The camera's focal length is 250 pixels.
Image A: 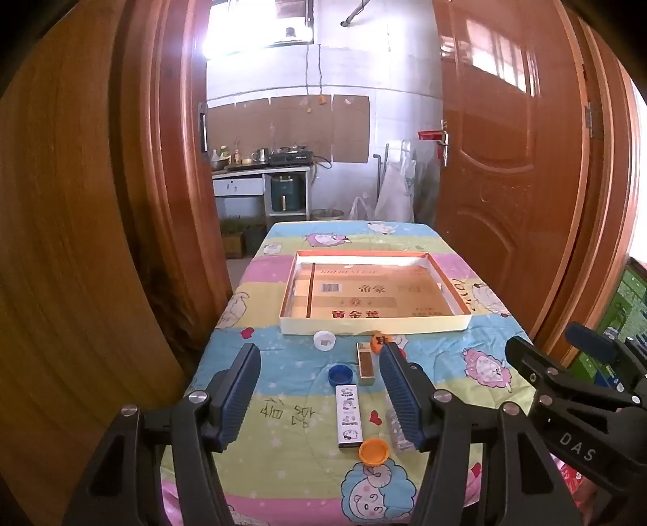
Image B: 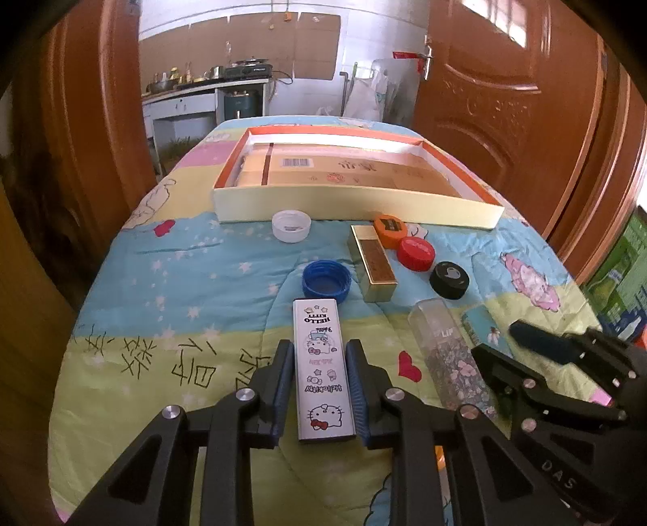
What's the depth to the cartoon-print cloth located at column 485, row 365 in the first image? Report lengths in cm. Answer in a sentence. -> The cartoon-print cloth located at column 485, row 365 in the first image sits about 28.8 centimetres away.
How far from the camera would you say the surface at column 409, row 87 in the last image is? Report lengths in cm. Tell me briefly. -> About 119.3 centimetres.
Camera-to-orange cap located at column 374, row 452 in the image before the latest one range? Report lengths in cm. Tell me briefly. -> Maybe 20.2 centimetres.
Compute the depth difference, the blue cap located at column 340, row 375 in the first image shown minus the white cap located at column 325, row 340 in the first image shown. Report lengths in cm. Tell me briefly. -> I'd say -4.8 centimetres.
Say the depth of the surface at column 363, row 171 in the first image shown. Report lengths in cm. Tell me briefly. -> That's 208.0 centimetres.
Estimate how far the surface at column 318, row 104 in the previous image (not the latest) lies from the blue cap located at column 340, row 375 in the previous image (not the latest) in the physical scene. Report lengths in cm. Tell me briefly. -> roughly 227.7 centimetres
